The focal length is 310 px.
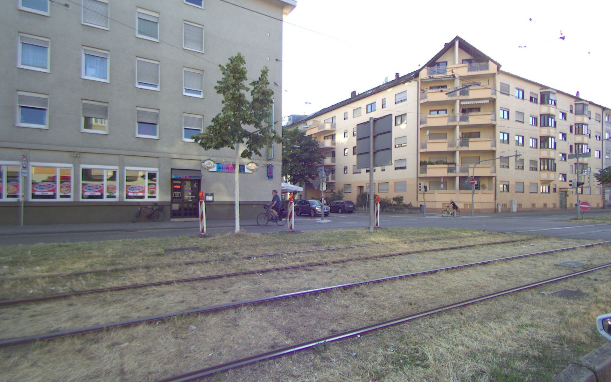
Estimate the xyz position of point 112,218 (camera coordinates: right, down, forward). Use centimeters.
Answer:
(-1066, 132, 1712)

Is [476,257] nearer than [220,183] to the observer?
Yes

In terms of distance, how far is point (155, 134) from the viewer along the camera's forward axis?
18242mm

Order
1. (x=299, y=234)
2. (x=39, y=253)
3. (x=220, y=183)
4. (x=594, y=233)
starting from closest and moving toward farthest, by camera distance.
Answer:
(x=39, y=253)
(x=299, y=234)
(x=594, y=233)
(x=220, y=183)

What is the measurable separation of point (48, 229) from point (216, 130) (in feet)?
32.5

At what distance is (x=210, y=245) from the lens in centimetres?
818

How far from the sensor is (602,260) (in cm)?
695

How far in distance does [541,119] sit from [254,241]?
46470mm

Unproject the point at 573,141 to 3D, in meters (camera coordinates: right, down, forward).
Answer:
(38.87, -7.31, 45.76)

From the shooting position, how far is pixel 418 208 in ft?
97.5

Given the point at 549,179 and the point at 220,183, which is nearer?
the point at 220,183

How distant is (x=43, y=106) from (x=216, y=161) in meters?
8.86

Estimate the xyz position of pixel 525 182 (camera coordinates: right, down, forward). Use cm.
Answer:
(2754, -131, 3962)

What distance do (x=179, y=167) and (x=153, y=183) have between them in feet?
5.65

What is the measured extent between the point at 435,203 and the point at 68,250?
34852 mm

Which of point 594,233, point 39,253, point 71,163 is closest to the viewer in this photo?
point 39,253

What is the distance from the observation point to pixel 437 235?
35.7ft

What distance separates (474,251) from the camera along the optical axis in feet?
26.9

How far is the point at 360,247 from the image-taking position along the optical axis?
28.0ft

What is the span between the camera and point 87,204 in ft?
54.3

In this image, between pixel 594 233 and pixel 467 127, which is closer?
pixel 594 233

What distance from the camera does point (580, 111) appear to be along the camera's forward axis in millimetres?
45664

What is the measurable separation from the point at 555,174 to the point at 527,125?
9386 mm
